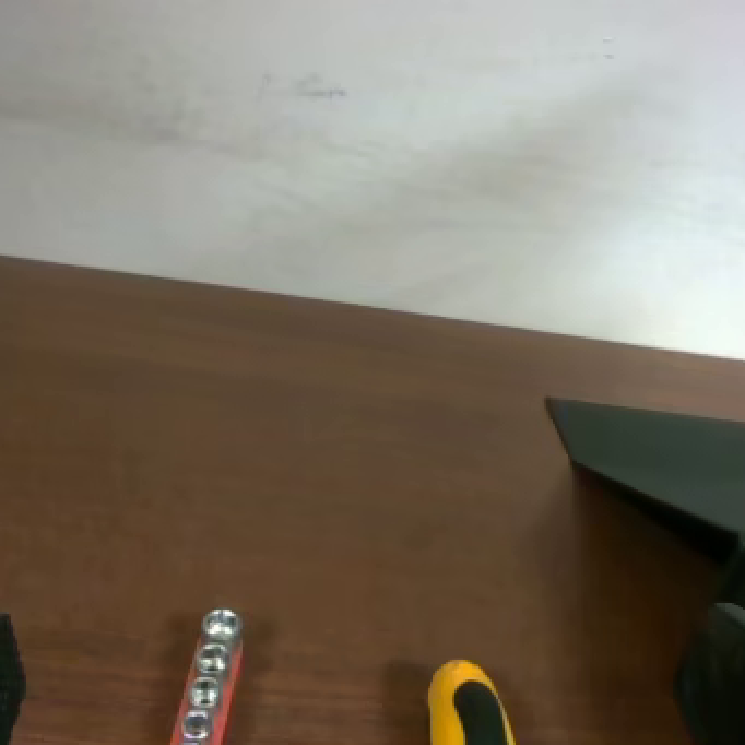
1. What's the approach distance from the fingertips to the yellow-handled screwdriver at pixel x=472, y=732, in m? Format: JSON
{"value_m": 0.096}
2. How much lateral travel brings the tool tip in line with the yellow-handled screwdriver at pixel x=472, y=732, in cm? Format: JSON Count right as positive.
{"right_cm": 3.9}
